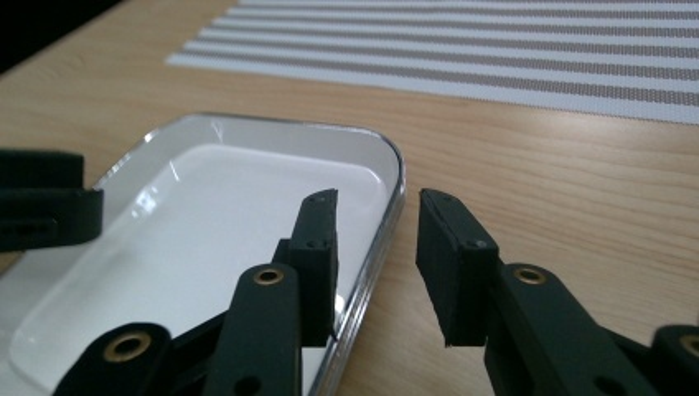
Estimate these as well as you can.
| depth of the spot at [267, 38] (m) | 0.321 |
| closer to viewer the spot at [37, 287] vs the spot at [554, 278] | spot at [554, 278] |
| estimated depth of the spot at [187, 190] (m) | 0.206 |
